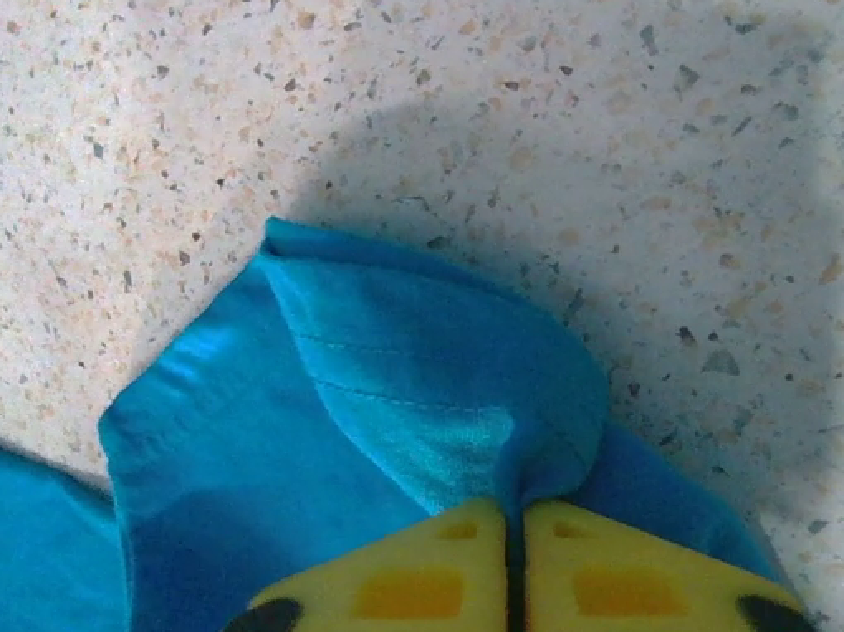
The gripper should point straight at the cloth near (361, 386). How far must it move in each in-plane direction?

2.6 cm to the left, 0.8 cm up

